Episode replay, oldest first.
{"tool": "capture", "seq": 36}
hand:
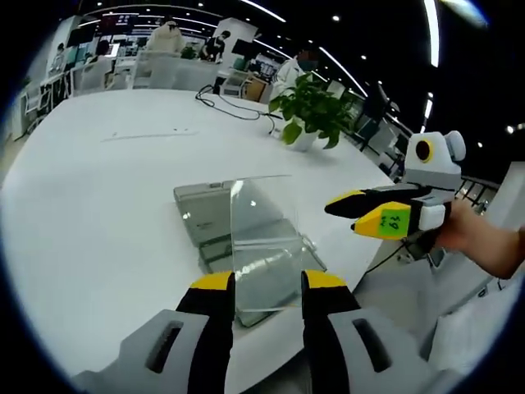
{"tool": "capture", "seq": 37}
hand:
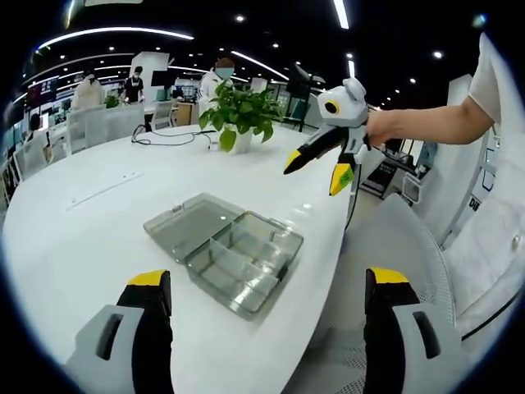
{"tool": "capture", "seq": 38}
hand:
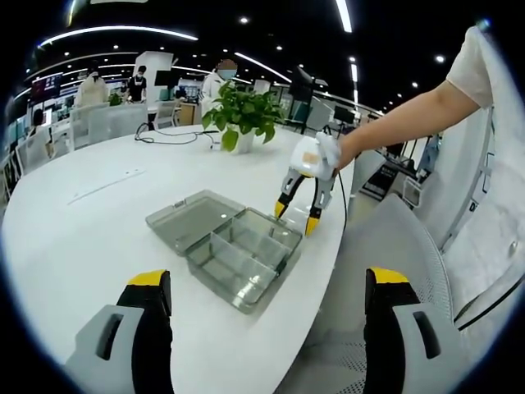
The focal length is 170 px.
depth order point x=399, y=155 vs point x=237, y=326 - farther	Point x=399, y=155.
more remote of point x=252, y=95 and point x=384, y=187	Point x=384, y=187.
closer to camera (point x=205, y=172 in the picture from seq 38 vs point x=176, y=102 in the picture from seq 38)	Point x=205, y=172 in the picture from seq 38.
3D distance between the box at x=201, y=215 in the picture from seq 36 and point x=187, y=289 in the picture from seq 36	4.4 inches.
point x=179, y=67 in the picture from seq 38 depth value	149.7 inches.
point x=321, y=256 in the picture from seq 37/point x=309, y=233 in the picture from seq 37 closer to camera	Point x=321, y=256 in the picture from seq 37.
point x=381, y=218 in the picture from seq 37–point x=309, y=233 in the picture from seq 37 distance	6.2 inches.
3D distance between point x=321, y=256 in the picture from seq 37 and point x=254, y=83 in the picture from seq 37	230.1 inches.
